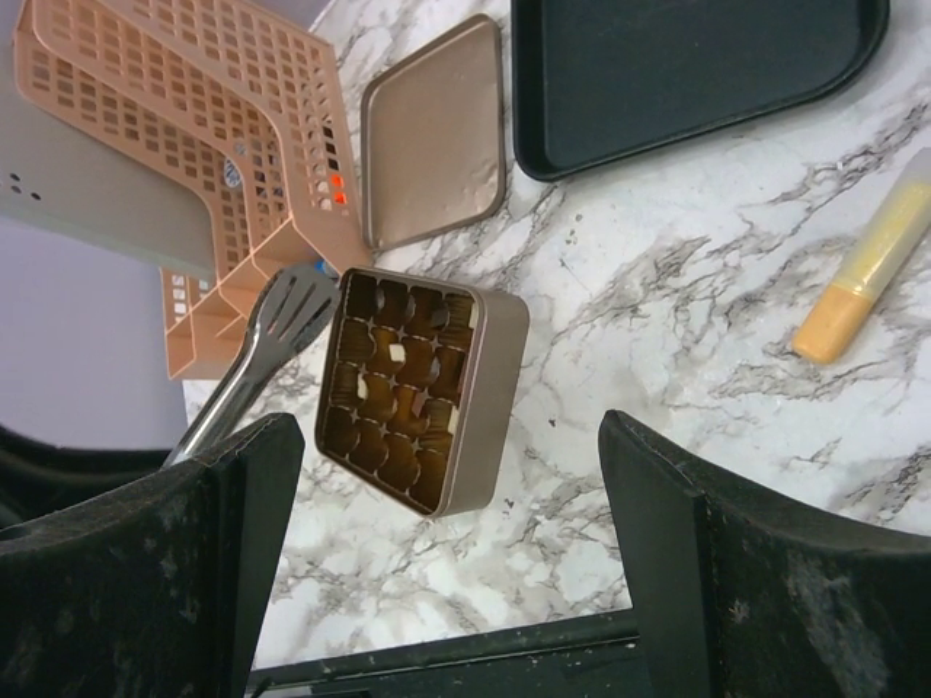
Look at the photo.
- How far past the fingertips, in the pointing direction, is the black tray at (618, 79)? No need to be exact. Reply in plain English.
- To be level with the black tray at (618, 79), the gripper must still advance 34 centimetres.
- sideways offset the black tray at (618, 79) vs gripper
No need to be exact. Reply in plain English.
- The lateral shift required before the jaws line up with the black tray at (618, 79) is 12 centimetres to the right.
